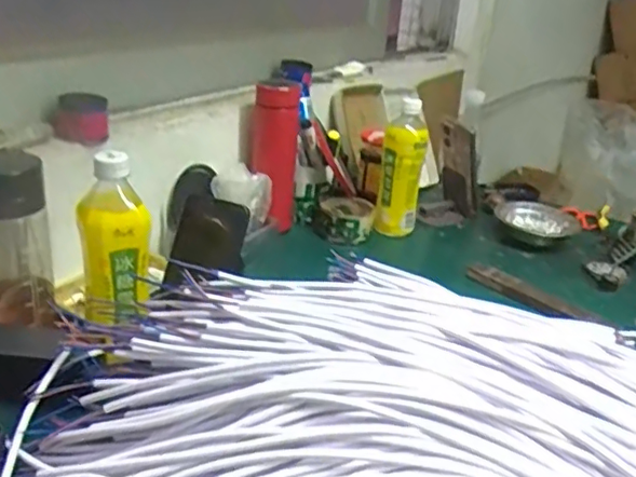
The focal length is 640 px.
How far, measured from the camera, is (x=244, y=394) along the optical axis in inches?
18.65

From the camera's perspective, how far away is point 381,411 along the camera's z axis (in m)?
0.455

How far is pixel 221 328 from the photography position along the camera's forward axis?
52.1 centimetres

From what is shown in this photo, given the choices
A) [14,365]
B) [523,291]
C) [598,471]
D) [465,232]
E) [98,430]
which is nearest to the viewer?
[598,471]

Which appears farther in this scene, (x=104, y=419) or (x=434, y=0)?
(x=434, y=0)

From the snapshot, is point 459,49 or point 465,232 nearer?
point 465,232

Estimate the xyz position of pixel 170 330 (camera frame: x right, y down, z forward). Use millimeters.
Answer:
(-124, 78, 536)

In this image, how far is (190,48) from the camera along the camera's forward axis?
958 millimetres

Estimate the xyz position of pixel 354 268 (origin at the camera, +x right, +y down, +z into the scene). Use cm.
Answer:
(4.0, 3.2, 68.7)

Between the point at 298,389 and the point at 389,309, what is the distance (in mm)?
118

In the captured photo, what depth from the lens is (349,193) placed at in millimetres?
1018

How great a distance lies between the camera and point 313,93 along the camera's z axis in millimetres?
1103

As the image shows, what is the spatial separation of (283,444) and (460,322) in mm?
178

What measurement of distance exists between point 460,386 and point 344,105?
711mm

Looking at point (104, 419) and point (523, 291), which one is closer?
point (104, 419)

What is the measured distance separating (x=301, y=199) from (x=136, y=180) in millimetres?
306

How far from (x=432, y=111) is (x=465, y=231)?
0.401 m

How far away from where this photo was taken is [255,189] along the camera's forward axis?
0.881m

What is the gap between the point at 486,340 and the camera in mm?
512

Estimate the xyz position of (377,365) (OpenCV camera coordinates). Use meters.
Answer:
(0.044, 0.094, 0.475)

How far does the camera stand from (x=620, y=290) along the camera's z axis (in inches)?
35.64

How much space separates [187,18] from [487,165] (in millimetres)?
1417

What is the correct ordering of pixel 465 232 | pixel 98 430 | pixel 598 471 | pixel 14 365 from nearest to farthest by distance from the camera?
pixel 598 471, pixel 98 430, pixel 14 365, pixel 465 232
